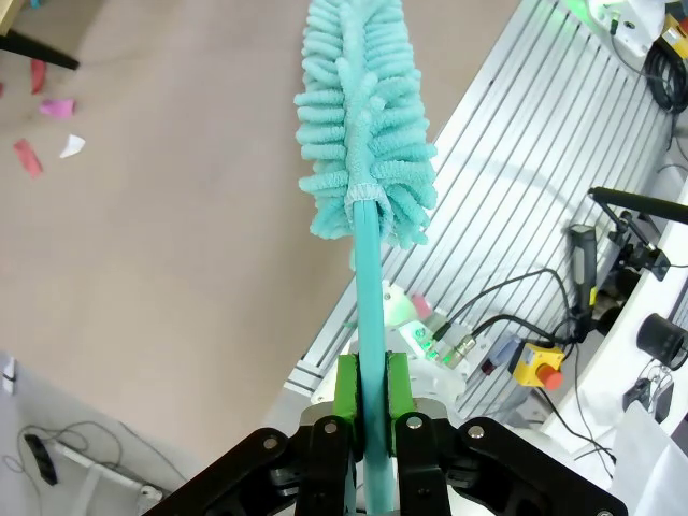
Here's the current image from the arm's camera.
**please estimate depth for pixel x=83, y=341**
It's roughly 0.404 m from the lens.

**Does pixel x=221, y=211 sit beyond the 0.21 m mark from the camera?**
yes

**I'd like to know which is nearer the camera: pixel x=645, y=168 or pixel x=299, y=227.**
The closer one is pixel x=299, y=227.

